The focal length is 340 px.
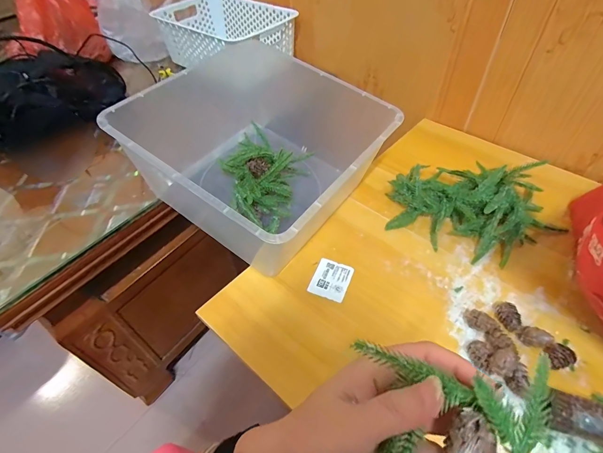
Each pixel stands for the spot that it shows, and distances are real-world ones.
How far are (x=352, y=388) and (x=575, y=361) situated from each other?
1.093 feet

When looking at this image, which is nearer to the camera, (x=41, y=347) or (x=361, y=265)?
(x=361, y=265)

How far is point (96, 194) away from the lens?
21.92 inches

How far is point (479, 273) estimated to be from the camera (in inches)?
18.26

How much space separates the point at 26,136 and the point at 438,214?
0.831m

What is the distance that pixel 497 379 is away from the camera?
366 millimetres

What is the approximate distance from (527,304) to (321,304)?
0.845 ft

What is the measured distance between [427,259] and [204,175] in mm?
382

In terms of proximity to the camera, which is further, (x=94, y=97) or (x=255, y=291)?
(x=94, y=97)

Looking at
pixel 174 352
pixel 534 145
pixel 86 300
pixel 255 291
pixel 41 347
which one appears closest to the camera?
pixel 255 291

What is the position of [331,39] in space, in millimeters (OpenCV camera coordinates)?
(69, -431, 781)

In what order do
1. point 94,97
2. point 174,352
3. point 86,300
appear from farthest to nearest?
point 174,352 → point 94,97 → point 86,300

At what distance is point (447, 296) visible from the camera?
0.442 metres

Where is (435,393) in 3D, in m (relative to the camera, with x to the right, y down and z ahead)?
(0.063, 0.078, 0.159)

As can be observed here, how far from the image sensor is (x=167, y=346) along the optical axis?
2.558 feet

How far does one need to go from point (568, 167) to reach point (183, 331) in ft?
2.805

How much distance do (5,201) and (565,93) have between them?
0.932m

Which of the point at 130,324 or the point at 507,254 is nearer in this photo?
the point at 507,254

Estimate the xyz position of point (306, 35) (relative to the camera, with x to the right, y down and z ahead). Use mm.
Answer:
(12, -454, 808)

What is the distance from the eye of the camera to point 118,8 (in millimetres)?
818

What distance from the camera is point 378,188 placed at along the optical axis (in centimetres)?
59.2

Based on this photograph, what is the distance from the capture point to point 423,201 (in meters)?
0.526

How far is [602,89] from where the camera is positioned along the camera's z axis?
51.6 centimetres
